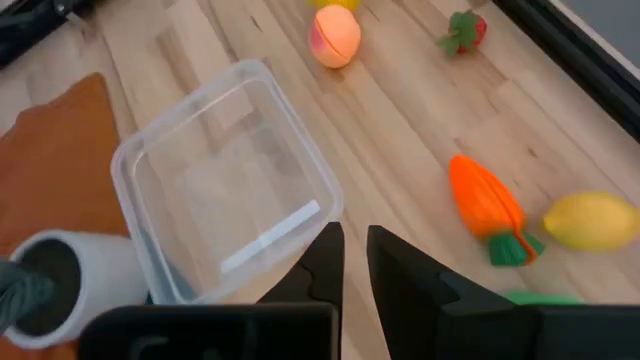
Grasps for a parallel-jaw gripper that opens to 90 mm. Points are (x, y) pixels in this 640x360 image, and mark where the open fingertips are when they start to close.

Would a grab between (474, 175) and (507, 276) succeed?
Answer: No

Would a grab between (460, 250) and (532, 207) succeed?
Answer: Yes

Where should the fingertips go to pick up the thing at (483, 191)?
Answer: [[449, 228], [518, 194]]

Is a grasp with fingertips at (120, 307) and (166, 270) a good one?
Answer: No

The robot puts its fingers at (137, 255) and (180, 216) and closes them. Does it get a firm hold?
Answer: Yes

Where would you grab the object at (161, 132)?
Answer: [[282, 129], [301, 103]]

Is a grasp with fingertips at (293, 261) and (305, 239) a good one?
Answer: No

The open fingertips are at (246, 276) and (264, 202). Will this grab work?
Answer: No

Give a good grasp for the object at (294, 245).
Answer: [[290, 235], [307, 267]]

